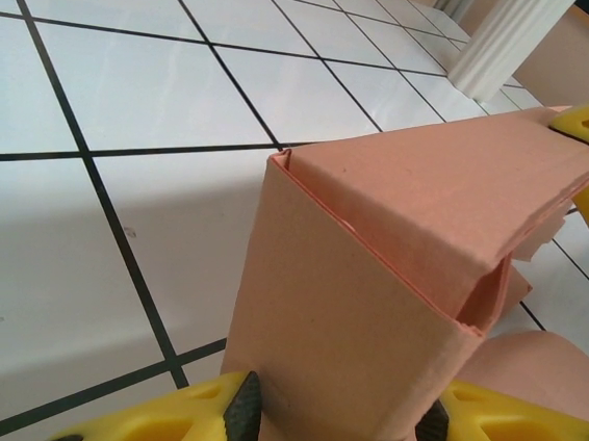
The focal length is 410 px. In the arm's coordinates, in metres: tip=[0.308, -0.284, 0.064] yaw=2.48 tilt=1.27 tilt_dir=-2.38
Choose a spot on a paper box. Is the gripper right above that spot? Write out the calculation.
Paper box: pixel (387, 234)
Going straight down, the gripper lands at: (337, 392)
Offset right in the picture ≈ -0.016 m, after correcting for the viewing angle (in raw pixels, the point is right of the landing spot)
Offset up in the picture ≈ 0.001 m
Picture right, in the arm's axes = (cos(yaw), sin(yaw)) = (cos(2.48), sin(2.48)) = (-0.789, 0.614)
Picture up, in the arm's axes = (-sin(yaw), cos(yaw)) = (-0.614, -0.789)
Move = offset right × picture right + offset up × picture up = -0.016 × (-0.789, 0.614) + 0.001 × (-0.614, -0.789) = (0.012, -0.011) m
Target = tip + move = (0.308, -0.284) + (0.012, -0.011) = (0.320, -0.295) m
Length of the move = √(0.012² + (-0.011)²) = 0.016 m
Lined up (within 0.02 m)? 0.016 < 0.02, so yes
